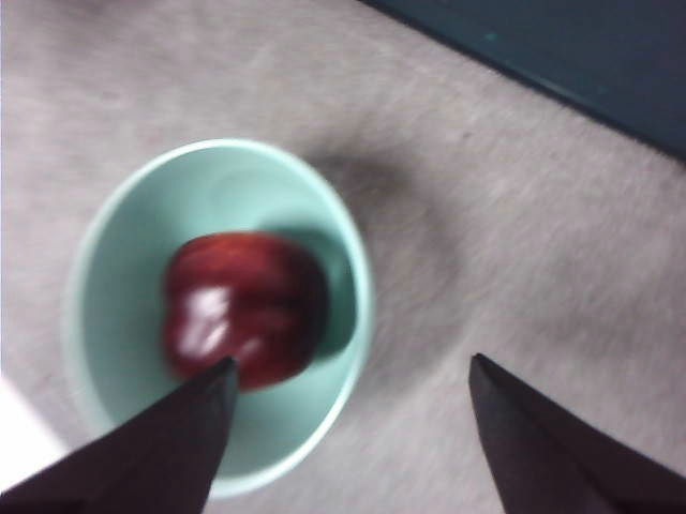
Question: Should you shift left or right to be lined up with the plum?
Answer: left

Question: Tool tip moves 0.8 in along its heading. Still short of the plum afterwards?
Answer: yes

